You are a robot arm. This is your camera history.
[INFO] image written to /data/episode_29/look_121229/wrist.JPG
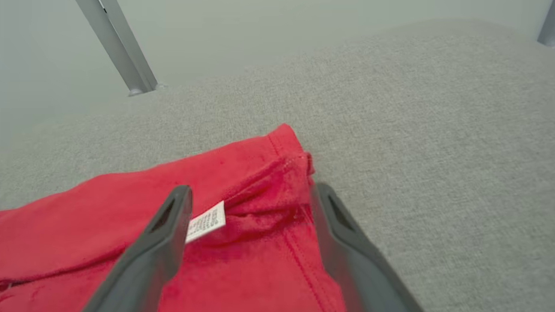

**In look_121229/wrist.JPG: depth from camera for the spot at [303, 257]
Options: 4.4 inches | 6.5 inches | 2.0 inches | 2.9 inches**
6.5 inches

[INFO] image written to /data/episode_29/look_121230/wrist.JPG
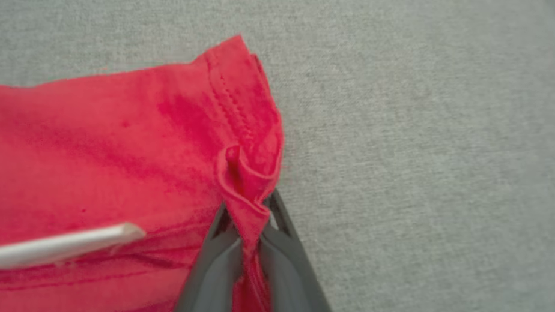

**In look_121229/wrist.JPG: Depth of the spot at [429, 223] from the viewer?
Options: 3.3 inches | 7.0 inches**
7.0 inches

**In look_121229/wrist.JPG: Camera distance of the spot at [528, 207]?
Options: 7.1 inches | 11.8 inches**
7.1 inches

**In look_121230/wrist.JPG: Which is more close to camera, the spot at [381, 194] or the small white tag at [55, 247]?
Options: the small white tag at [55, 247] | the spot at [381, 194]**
the small white tag at [55, 247]

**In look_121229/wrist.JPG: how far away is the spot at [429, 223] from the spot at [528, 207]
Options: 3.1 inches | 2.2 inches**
2.2 inches

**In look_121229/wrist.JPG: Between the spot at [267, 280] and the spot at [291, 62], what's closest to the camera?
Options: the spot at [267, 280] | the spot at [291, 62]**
the spot at [267, 280]

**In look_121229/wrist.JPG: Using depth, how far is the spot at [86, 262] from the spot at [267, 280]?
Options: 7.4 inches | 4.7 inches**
4.7 inches

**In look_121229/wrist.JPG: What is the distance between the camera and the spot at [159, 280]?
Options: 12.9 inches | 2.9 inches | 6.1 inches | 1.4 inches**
2.9 inches

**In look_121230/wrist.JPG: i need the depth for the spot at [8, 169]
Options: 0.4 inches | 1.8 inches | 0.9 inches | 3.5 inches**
3.5 inches

